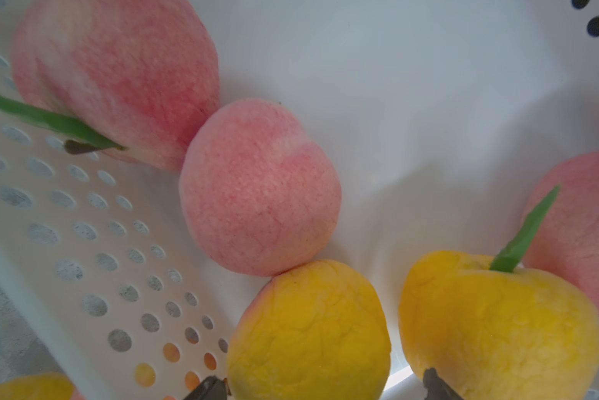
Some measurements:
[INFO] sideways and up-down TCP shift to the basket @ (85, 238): 9.9 centimeters to the left and 4.0 centimeters up
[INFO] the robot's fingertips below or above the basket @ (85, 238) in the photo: below
